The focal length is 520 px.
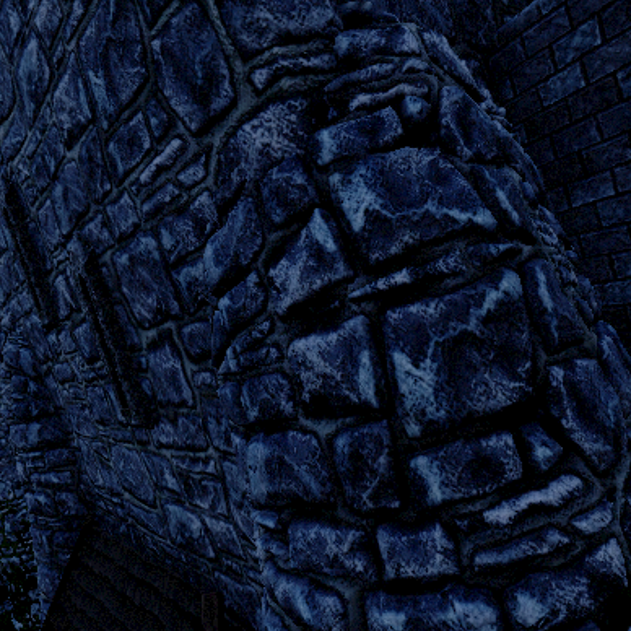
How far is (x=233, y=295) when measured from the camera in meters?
3.14

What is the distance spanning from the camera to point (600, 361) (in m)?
2.80

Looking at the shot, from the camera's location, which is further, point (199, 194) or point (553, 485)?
point (199, 194)

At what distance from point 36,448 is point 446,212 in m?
8.84

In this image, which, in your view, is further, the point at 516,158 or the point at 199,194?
the point at 199,194

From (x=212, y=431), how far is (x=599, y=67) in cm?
393

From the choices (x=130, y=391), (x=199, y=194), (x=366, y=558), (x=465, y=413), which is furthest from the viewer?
(x=130, y=391)

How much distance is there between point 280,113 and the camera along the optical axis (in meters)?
2.87

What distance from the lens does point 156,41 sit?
11.3 ft

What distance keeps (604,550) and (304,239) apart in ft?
6.86

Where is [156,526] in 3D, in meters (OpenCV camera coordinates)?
(-1.91, 2.55, 6.41)

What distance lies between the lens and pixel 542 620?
2.37 meters

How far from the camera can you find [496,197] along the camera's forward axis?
2.54 m

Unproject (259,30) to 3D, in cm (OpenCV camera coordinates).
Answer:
(-30, -156, 283)

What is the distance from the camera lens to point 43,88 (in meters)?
5.19

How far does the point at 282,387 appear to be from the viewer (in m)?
2.87

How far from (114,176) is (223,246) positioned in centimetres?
185

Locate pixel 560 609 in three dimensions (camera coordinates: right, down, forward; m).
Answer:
(1.12, 1.34, 2.38)

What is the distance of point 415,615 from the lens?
8.26ft

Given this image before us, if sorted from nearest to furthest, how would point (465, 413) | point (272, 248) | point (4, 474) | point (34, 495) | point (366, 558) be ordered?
point (465, 413), point (366, 558), point (272, 248), point (34, 495), point (4, 474)

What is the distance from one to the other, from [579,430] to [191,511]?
4133 millimetres

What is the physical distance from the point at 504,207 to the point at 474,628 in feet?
6.51

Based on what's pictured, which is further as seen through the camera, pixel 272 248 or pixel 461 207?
pixel 272 248
